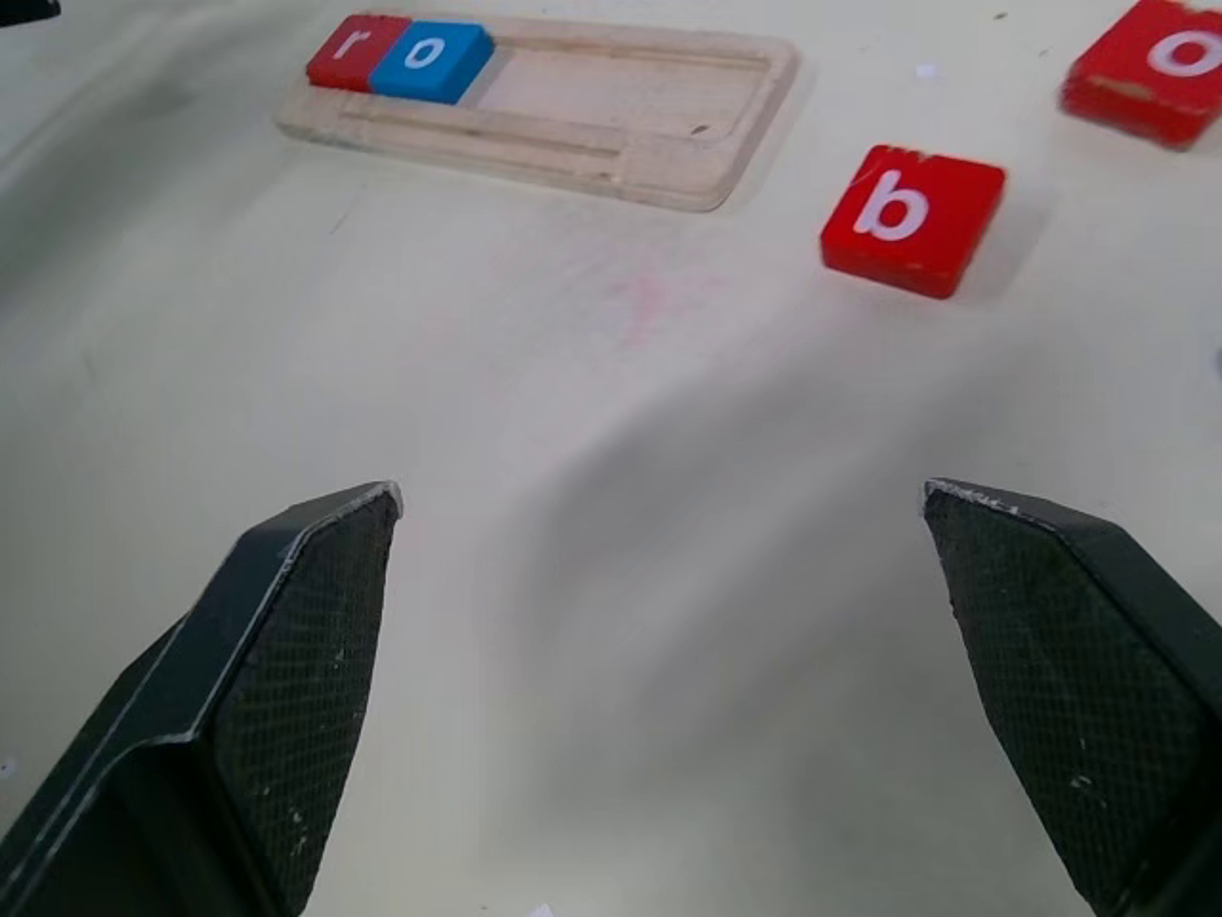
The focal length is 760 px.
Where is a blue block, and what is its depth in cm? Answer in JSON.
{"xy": [440, 58], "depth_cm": 22.9}
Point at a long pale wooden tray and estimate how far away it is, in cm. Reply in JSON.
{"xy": [652, 115], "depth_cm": 20.7}
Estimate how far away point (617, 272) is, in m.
0.183
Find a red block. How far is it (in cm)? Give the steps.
Pixel: (905, 228)
Edges: (842, 197), (981, 237)
Size in pixels = √((981 - 842)² + (237 - 197)²) = 145 px
Real size ≈ 3.0 cm
Depth = focal length × real size / size in pixels = 760 × 3.0 / 145 = 15.7 cm
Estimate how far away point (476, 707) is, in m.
0.143
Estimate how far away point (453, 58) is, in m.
0.227
